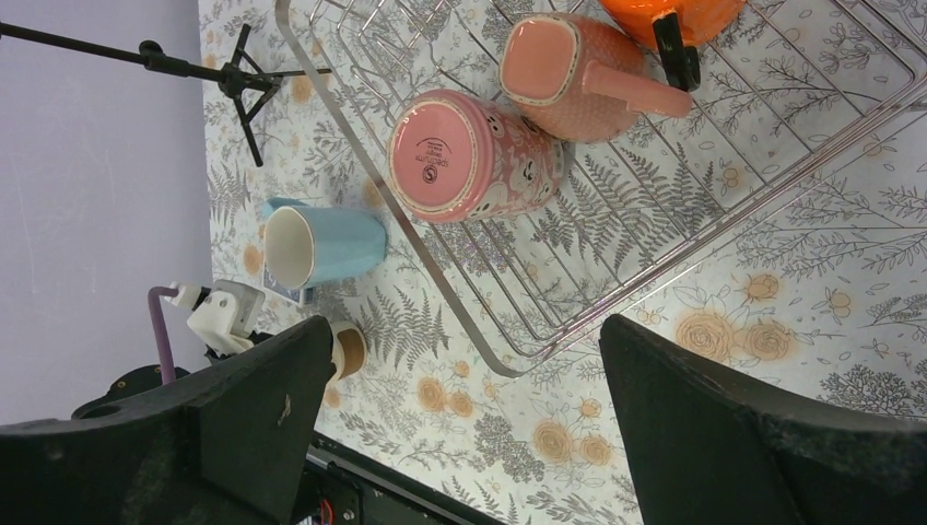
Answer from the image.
If a robot cleared objects in order of distance from the camera, farthest first, would the light blue mug near (x=323, y=241) be cleared before the orange mug near (x=670, y=24)?
Answer: yes
Picture this frame reflected across its horizontal center line. On which side of the orange mug near (x=670, y=24), left or right, does the salmon-pink mug near (x=474, y=159) land?
Answer: left
Which side of the salmon-pink mug near (x=474, y=159), left or right from the camera's view, is farther from the orange mug near (x=670, y=24) for a hand to reach in?
Answer: left
If a crop mistakenly cut the light blue mug near (x=323, y=241) out of the photo, which half was kept, right or left?
Answer: right
Consider two claims. First: the salmon-pink mug near (x=474, y=159) is farther from the lens than the light blue mug near (x=323, y=241). Second: the light blue mug near (x=323, y=241) is farther from the lens than the salmon-pink mug near (x=474, y=159). Which one is wrong, the second claim or the first claim?
Answer: the first claim
